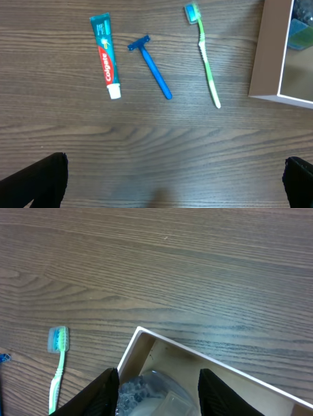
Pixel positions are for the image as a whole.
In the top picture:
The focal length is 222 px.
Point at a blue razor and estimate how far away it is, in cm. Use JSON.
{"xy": [153, 68], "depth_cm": 36.4}
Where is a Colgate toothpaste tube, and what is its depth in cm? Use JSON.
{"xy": [105, 55], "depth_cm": 36.0}
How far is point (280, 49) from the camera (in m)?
0.292
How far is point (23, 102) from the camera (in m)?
0.366
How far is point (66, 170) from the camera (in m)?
0.095
